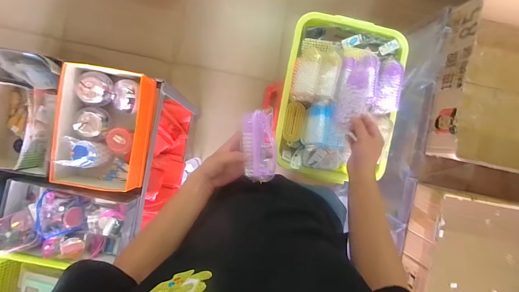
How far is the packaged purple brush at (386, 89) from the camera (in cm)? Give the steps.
Edge pixels: (394, 59), (383, 114)
True size parallel to the image plane ≈ 16.2 cm
Apparent size = √((394 − 383)² + (114 − 59)²) = 56 px
Focal length ≈ 270 px
Distance from the camera = focal length × true size ÷ apparent size = 270 × 16.2 ÷ 56 = 78.1 cm
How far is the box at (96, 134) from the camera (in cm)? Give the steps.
Edge pixels: (109, 67), (89, 189)
True size parallel to the image plane ≈ 35.0 cm
Apparent size = √((109 − 89)² + (189 − 67)²) = 124 px
Distance from the camera = focal length × true size ÷ apparent size = 270 × 35.0 ÷ 124 = 76.2 cm
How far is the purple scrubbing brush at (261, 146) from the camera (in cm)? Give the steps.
Edge pixels: (255, 110), (262, 182)
True size parallel to the image plane ≈ 15.2 cm
Apparent size = √((262 − 255)² + (182 − 110)²) = 72 px
Distance from the camera = focal length × true size ÷ apparent size = 270 × 15.2 ÷ 72 = 57.0 cm
